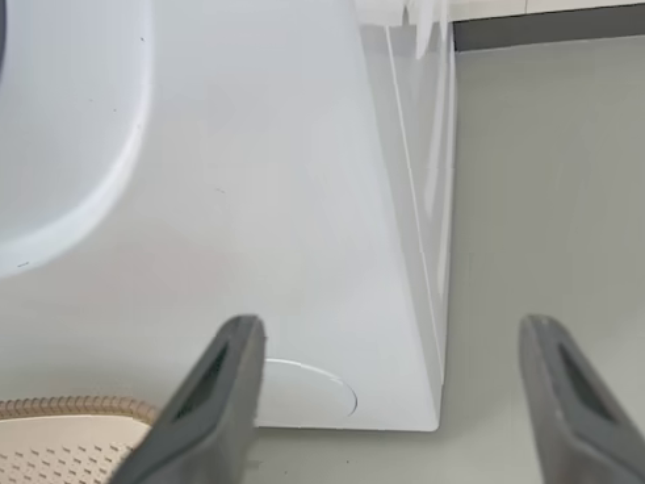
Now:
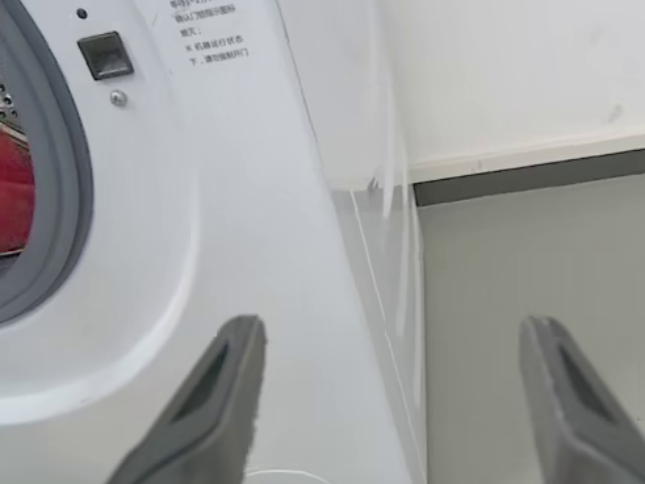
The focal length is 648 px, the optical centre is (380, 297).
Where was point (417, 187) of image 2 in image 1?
[458, 26]
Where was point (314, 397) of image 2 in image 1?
[314, 282]
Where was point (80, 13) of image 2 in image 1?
out of view
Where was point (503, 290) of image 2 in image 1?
[548, 156]
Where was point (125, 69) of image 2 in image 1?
out of view
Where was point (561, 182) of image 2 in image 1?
[629, 30]
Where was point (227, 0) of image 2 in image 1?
out of view
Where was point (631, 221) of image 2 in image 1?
out of view
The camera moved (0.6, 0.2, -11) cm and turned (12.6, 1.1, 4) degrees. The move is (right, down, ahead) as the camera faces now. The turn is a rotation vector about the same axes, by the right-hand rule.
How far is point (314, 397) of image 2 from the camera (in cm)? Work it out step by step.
Same point in image 1: (314, 282)
Lens distortion: small
With the camera's turn undone = (314, 282) rotated by (-12.6, -1.1, -4) degrees = (304, 431)
Shift in y = 431 - 397 = 34 px
Pixels from centre = 431 - 297 = 134 px
Depth = (focal length × move down - pixels from centre × move ahead) / shift = (648 × 0.2 - 134 × (-11)) / 34 = (129.6 - (-1474)) / 34 = 1603.6 / 34 = 47.2 cm
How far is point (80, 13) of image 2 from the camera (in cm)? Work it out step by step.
Same point in image 1: out of view, so can't triangulate
Depth ≈ 32.3 cm
